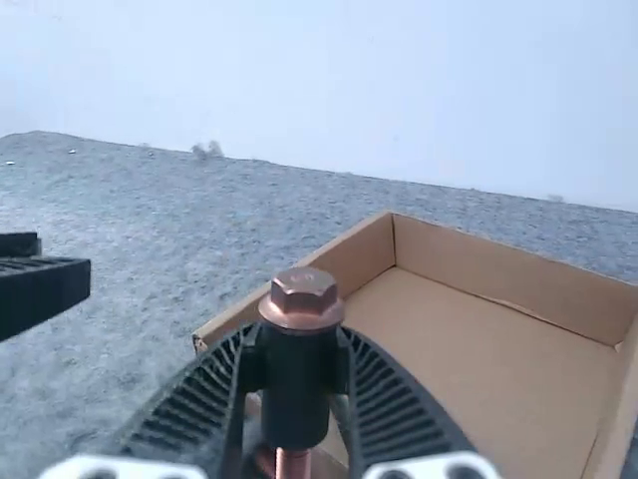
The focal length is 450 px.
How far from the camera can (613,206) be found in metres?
0.369

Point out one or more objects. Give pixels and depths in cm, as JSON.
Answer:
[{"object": "box", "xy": [497, 272], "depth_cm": 25.8}]

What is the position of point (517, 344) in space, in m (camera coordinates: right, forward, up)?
(0.098, 0.235, -0.054)

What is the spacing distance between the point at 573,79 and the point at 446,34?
0.104m

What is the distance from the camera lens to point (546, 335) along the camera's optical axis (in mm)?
239

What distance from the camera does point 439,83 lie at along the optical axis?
1.261 feet

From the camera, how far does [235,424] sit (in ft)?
0.300

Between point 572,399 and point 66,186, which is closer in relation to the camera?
point 572,399

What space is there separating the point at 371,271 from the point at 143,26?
0.400 m

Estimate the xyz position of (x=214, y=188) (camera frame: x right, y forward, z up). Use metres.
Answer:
(-0.111, 0.438, 0.051)

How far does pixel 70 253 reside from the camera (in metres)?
0.340

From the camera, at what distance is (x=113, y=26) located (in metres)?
0.507

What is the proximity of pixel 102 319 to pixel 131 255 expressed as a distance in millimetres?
73

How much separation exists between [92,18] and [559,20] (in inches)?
19.13

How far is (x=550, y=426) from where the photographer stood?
0.194 meters

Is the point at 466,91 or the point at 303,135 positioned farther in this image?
the point at 303,135

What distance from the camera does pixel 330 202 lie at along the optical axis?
398 mm

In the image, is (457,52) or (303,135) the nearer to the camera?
(457,52)
